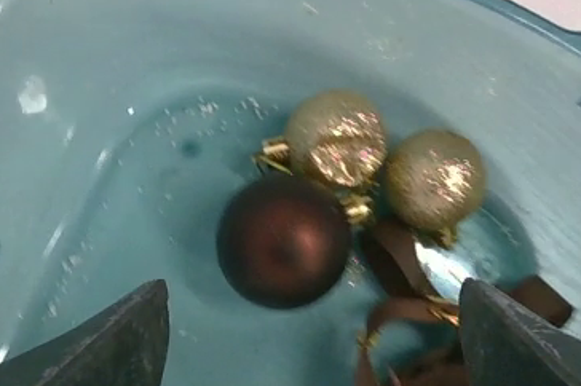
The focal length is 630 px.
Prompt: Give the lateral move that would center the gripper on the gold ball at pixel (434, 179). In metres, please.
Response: 0.043 m right

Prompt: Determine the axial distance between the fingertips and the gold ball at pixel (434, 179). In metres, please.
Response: 0.072 m

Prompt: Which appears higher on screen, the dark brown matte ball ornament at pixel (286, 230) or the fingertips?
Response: the dark brown matte ball ornament at pixel (286, 230)

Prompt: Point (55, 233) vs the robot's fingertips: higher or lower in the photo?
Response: higher

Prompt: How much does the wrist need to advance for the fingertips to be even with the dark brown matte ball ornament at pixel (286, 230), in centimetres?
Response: 4.6 cm

